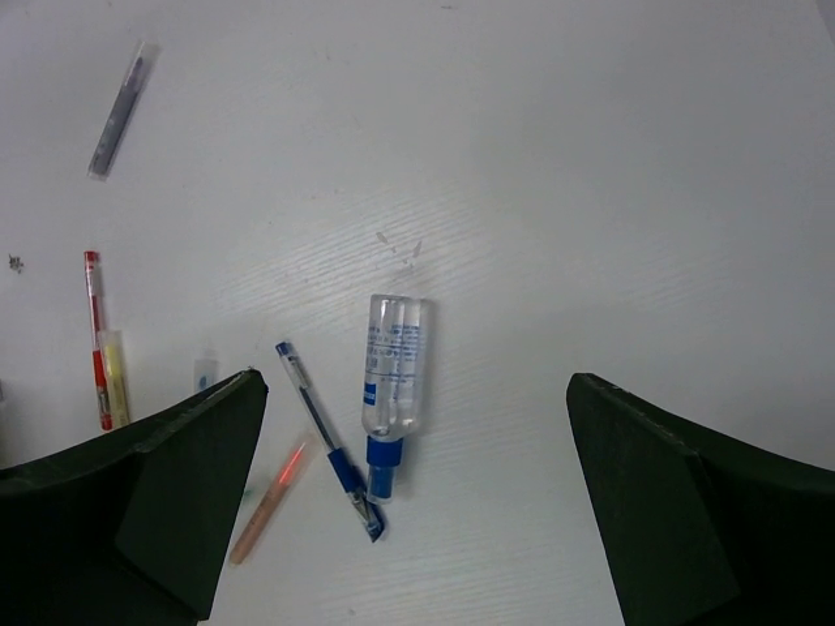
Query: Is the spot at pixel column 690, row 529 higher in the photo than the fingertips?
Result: no
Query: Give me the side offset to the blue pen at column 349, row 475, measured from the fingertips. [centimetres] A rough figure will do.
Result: 4 centimetres left
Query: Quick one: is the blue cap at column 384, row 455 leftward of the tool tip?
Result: yes
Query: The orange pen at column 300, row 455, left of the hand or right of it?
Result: left
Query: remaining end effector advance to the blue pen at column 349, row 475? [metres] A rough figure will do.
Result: 0.06 metres
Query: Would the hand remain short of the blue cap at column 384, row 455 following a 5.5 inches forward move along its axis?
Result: no
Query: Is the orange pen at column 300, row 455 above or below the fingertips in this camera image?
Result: below
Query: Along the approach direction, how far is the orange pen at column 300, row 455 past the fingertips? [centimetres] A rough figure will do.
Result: 8 centimetres
